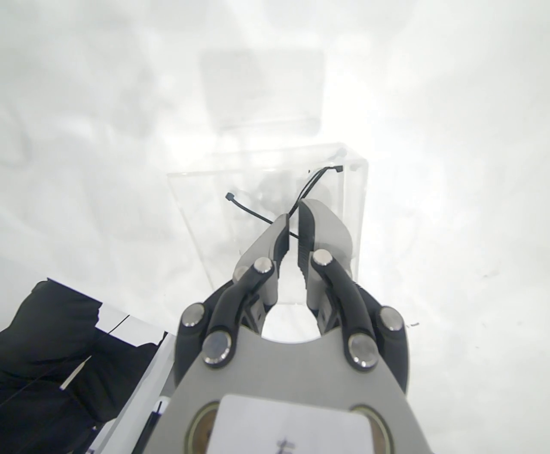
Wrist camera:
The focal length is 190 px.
Q1. what is distance between the spot at pixel (256, 194) and the spot at pixel (293, 264)
Report lengths in meters.
A1. 0.069

Q2. which one closer to camera, the spot at pixel (256, 194) or the spot at pixel (293, 264)?
A2. spot at pixel (256, 194)

Q3. How far from the camera would you say the spot at pixel (359, 419) is? Report lengths in meters.
A3. 0.045

Q4. Find the depth of the spot at pixel (78, 344). Report lengths in meters.
A4. 0.576

Q5. Say whether the spot at pixel (82, 79) is located less than 0.049 meters from the camera that shot this.
A5. no

Q6. What distance is the spot at pixel (500, 324) from the camera at? Report lengths in meters.
A6. 0.173

Q7. Could you tell me how far apart the spot at pixel (140, 109) and the spot at pixel (359, 419) really are? Report lengths in meters.
A7. 0.168

Q8. depth from camera for the spot at pixel (140, 109)
Report lengths in meters.
A8. 0.115

